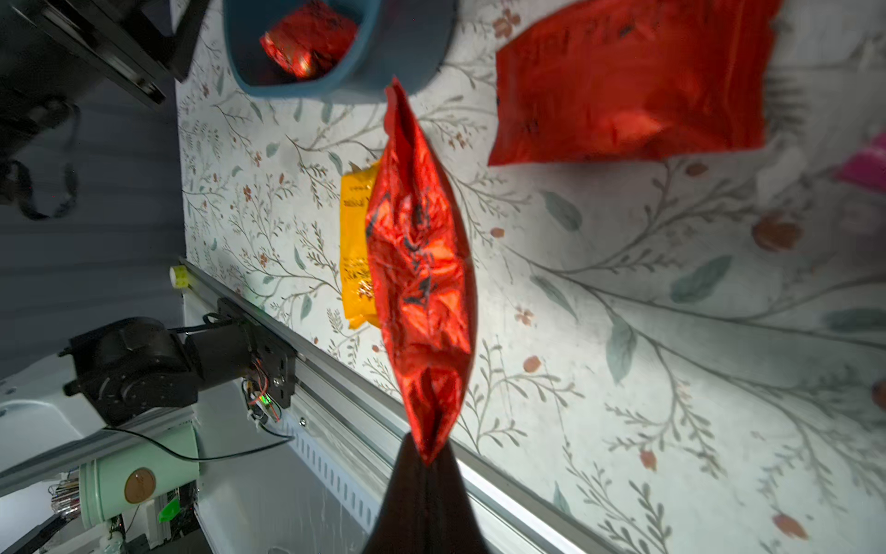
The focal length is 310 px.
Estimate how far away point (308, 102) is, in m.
0.274
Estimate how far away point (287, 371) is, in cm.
33.6
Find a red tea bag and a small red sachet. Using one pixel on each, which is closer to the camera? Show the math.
Red tea bag: pixel (629, 79), depth ≈ 11.1 cm
Small red sachet: pixel (410, 189), depth ≈ 8.4 cm
Compare the depths: 8.4 < 11.1
Answer: small red sachet
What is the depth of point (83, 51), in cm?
17.2
